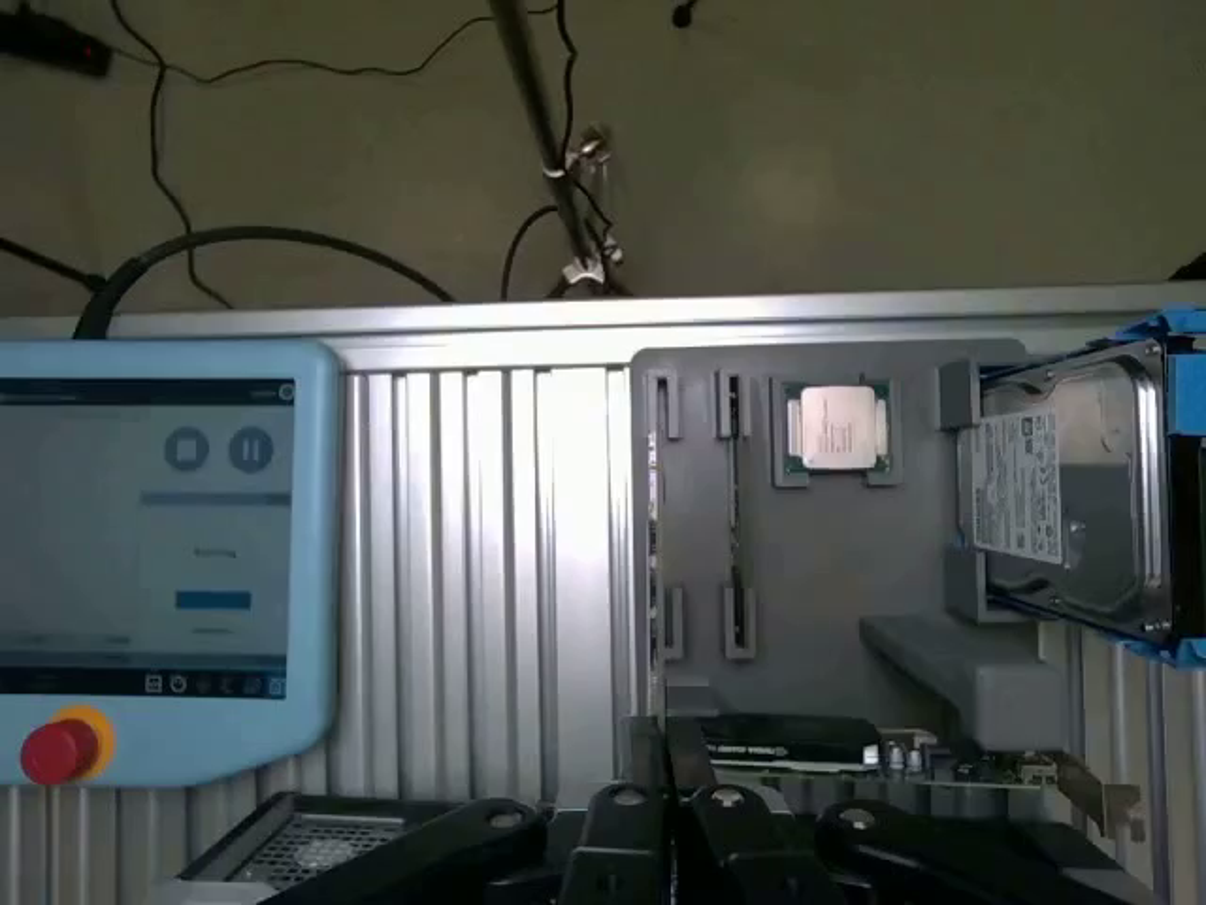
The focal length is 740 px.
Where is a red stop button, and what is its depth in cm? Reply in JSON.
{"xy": [61, 751], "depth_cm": 35.4}
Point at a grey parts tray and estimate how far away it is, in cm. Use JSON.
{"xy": [830, 602], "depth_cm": 38.8}
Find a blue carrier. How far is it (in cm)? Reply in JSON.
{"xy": [1065, 494], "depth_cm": 28.4}
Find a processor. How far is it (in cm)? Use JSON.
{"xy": [837, 428], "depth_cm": 37.6}
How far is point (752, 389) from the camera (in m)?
0.389
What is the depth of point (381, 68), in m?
1.305
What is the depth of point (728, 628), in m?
0.375
